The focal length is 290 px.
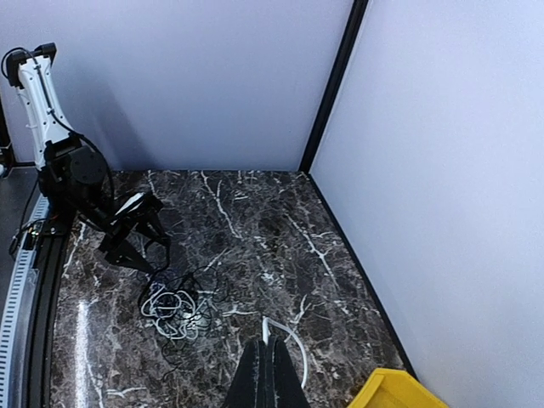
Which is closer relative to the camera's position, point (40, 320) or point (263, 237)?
point (40, 320)

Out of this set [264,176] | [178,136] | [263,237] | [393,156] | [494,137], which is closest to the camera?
[494,137]

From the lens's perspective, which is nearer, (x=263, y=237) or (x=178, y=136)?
(x=263, y=237)

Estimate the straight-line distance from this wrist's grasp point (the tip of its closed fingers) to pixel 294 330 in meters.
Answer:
0.506

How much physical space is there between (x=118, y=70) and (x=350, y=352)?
87.2 centimetres

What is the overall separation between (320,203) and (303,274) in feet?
0.928

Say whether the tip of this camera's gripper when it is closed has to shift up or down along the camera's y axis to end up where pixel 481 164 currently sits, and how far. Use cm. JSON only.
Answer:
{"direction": "up", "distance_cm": 12.3}

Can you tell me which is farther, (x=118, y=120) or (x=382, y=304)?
(x=118, y=120)

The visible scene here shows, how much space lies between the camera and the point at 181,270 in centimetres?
60.1

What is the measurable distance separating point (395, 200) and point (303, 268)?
0.887 feet

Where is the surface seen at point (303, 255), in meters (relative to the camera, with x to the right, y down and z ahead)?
(0.099, 0.126, 0.712)

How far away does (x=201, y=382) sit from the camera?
436mm

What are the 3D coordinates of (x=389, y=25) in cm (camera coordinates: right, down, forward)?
(31.7, -45.1, 59.3)

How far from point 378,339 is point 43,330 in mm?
694

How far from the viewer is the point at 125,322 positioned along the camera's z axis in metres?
0.480

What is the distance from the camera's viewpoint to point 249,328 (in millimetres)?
536

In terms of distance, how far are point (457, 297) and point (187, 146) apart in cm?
81.5

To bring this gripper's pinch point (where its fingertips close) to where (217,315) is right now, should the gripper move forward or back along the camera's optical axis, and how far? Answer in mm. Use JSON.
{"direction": "forward", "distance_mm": 449}

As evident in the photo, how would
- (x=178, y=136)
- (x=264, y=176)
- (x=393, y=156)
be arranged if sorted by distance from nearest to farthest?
1. (x=393, y=156)
2. (x=178, y=136)
3. (x=264, y=176)

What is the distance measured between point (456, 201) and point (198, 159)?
0.736m

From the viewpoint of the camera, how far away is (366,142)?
72.7 cm

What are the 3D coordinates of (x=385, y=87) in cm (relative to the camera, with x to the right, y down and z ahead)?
(30.1, -29.1, 64.0)

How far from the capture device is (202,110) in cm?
79.9

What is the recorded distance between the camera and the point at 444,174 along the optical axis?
19.58 inches

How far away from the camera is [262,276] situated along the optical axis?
63.7cm

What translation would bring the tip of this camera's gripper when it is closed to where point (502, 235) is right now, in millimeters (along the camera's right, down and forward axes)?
(400, 0, 280)

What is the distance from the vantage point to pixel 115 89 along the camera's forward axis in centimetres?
67.6
